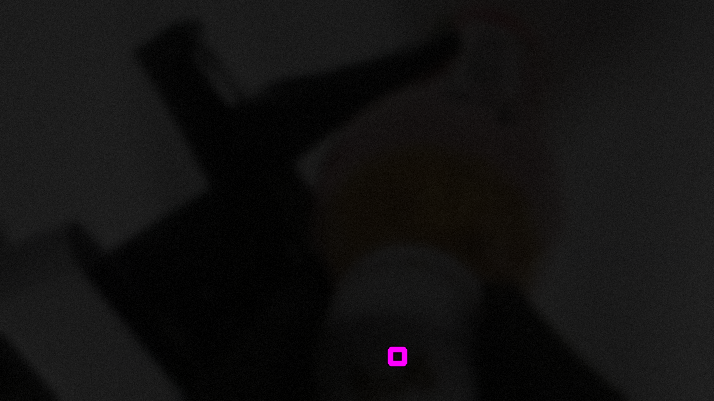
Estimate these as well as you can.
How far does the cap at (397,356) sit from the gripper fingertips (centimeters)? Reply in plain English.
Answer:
approx 1.1 cm
